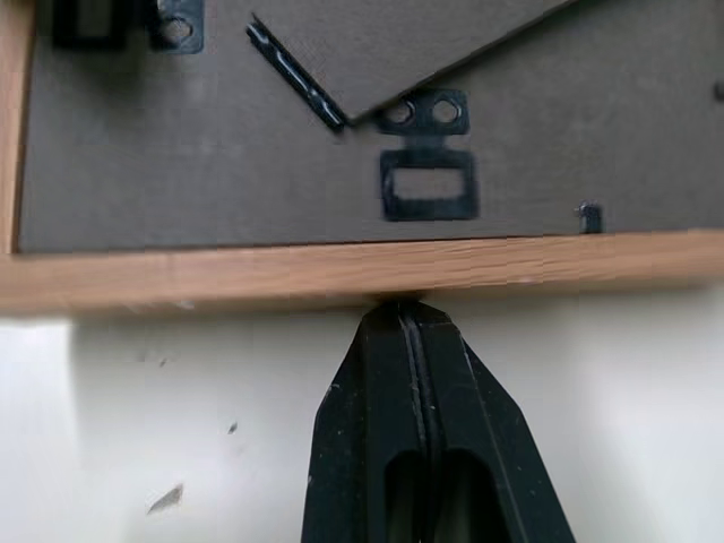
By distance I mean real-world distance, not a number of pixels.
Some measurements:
Straight-line distance, the spot at pixel column 121, row 170 to the spot at pixel column 684, row 235? Roughly is fine.
11 centimeters

dist the spot at pixel column 563, row 199 to the spot at pixel column 120, row 434? Roughly is fine.
11 centimeters

Kindly provide the distance between the spot at pixel column 516, row 467 and the spot at pixel column 113, row 279. Roughly is fine.
7 centimeters

Verify: the spot at pixel column 516, row 467 has smaller depth from the camera than the spot at pixel column 684, row 235.
yes

Depth to the spot at pixel column 563, row 199, please. Roughly is fine.
9 centimeters

